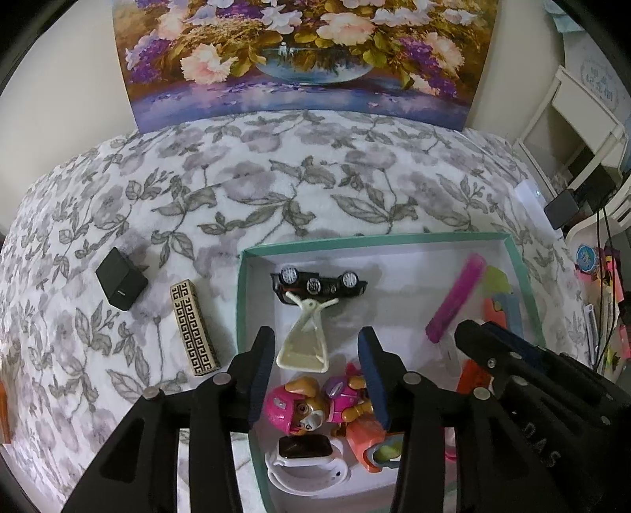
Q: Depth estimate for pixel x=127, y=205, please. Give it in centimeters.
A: around 23.6 centimeters
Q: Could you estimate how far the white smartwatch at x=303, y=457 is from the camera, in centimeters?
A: around 12.4 centimeters
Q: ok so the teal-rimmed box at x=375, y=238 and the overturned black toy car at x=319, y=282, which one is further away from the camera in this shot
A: the teal-rimmed box
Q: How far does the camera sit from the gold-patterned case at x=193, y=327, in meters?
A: around 0.175 meters
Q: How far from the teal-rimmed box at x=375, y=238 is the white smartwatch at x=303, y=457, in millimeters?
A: around 179 millimeters
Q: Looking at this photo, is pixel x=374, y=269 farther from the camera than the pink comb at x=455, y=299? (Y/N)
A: Y
